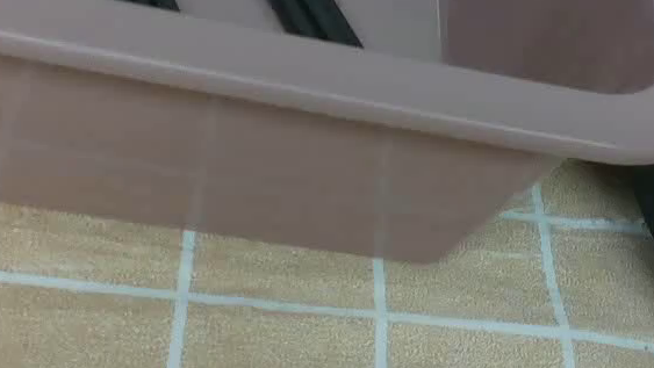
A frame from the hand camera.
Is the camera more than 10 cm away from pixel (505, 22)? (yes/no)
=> yes
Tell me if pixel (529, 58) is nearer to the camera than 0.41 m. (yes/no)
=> yes
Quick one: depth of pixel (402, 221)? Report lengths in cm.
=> around 24.2 cm
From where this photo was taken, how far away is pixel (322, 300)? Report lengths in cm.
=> around 25.4 cm
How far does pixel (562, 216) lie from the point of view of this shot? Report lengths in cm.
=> around 29.0 cm
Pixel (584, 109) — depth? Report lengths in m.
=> around 0.188 m
